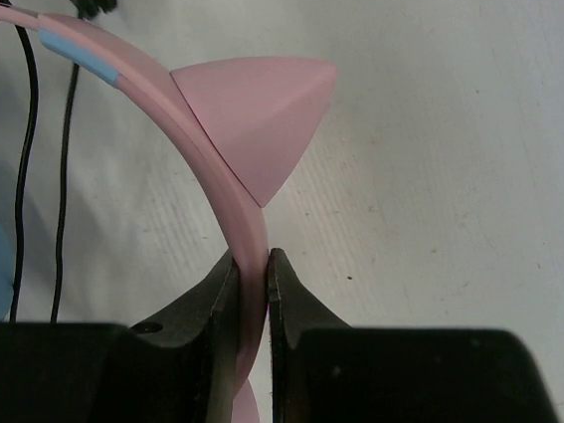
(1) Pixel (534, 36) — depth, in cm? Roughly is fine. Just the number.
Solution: 23
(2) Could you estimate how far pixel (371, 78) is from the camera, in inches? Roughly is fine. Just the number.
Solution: 9
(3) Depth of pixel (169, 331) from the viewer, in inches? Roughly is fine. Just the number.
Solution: 3
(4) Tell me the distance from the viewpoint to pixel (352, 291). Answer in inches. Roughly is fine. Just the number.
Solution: 9
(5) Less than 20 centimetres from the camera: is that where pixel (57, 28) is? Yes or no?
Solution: Yes.
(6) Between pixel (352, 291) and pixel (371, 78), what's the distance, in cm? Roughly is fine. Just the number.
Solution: 13
